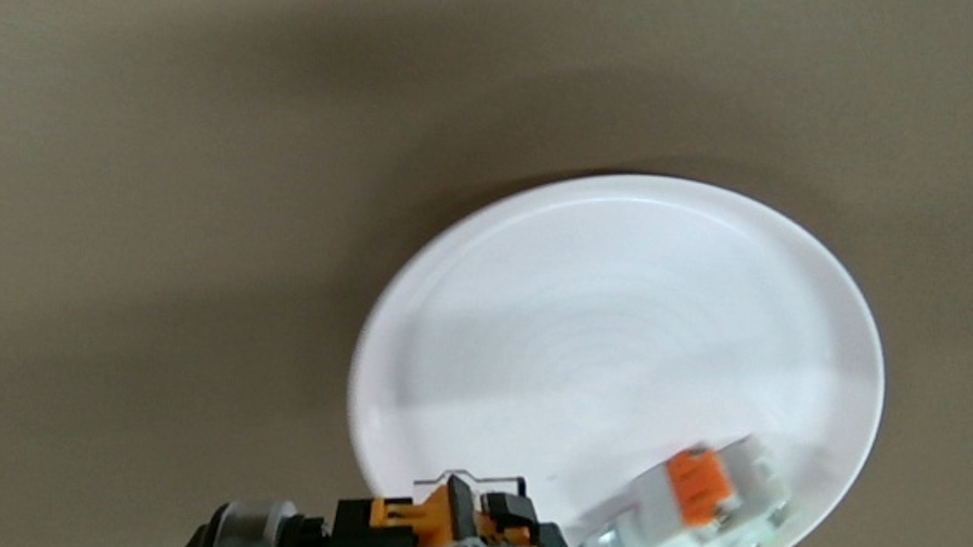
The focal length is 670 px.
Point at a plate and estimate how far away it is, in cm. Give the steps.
Position in the image: (598, 326)
Opposite edges: (361, 337), (883, 384)
Span in pixels = sqrt((883 - 361)^2 + (384 - 337)^2) = 524 px
True span: about 18.1 cm
Depth = focal length * true span / span in pixels = 670 * 18.1 / 524 = 23.1 cm
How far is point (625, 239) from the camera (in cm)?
22.4
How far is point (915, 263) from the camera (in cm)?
22.2
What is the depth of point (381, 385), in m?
0.253
